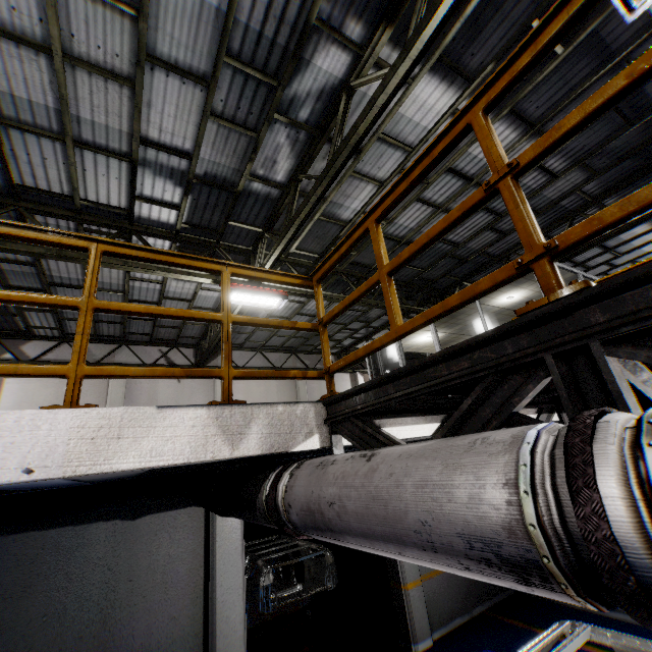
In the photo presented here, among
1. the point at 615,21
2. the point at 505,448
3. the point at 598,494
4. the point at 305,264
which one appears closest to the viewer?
the point at 598,494

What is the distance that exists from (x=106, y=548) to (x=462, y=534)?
19.1ft

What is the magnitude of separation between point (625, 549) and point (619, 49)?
7868 mm

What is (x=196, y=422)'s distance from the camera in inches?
93.0

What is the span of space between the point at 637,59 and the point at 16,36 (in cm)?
644

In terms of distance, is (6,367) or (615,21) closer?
(6,367)

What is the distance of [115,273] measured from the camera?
9078 mm

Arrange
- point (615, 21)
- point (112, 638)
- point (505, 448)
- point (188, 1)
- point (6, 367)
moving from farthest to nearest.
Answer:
point (615, 21) → point (112, 638) → point (188, 1) → point (6, 367) → point (505, 448)

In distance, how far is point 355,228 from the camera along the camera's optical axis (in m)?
2.82

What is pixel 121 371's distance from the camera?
7.52 ft

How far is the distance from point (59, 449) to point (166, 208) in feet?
21.2

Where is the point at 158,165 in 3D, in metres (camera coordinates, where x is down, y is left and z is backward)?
(-3.02, 3.16, -6.14)

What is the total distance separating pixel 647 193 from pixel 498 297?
330 inches

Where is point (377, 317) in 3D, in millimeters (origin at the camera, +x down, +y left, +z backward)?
(-382, -2271, -14391)

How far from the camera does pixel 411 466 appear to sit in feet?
4.43

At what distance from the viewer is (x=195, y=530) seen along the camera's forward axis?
5.40 meters

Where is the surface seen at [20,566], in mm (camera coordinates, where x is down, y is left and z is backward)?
(3179, 4025, -4301)

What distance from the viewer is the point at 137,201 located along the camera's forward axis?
686 centimetres

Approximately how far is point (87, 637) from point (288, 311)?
9780 millimetres

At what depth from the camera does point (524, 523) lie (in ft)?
2.96

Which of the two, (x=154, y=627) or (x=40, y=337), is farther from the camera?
(x=40, y=337)

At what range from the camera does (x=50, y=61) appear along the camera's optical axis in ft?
14.7

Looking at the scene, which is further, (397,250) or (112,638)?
(397,250)
